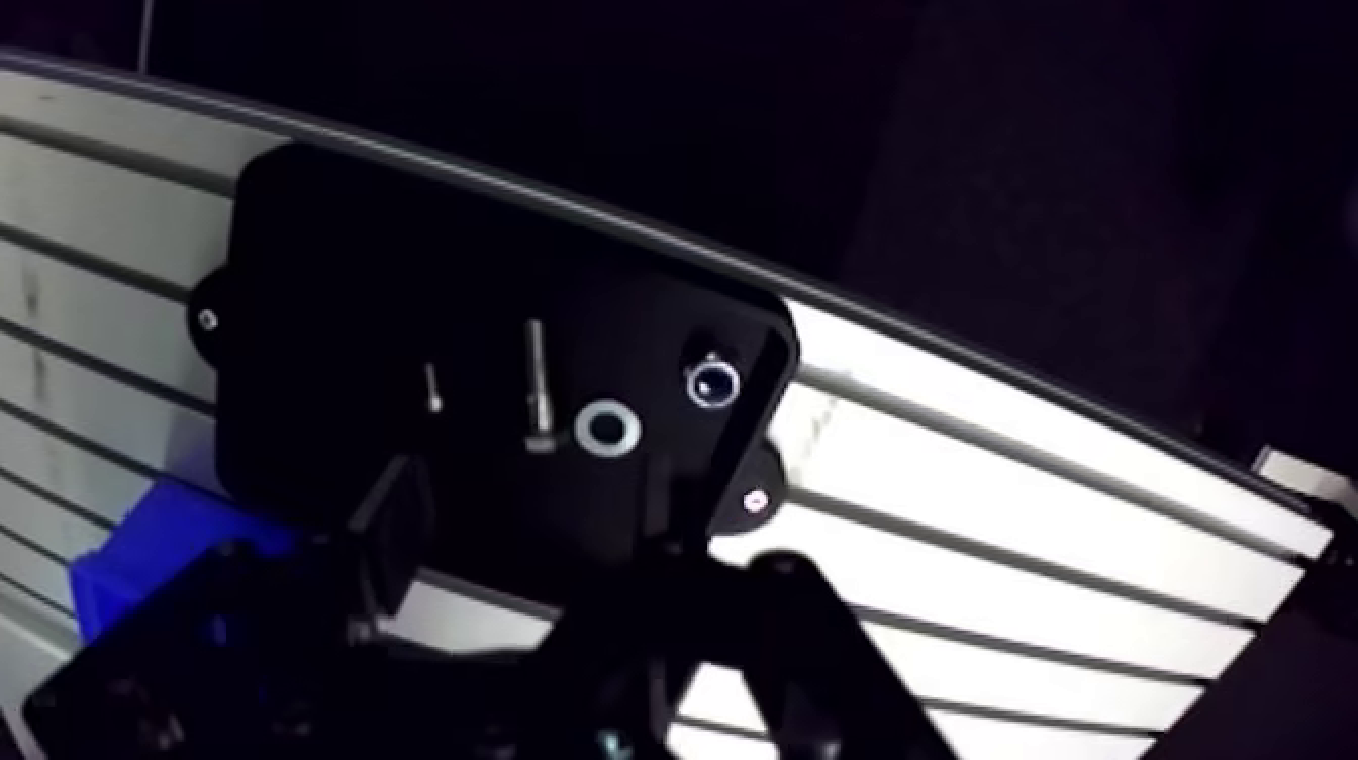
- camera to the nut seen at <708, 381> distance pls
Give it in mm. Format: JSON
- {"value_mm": 264}
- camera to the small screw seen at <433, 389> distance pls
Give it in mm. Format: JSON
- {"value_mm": 270}
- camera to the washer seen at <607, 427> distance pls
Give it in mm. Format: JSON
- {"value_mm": 281}
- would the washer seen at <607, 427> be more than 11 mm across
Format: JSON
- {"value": true}
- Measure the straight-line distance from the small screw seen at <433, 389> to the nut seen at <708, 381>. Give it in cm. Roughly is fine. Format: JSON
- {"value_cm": 10}
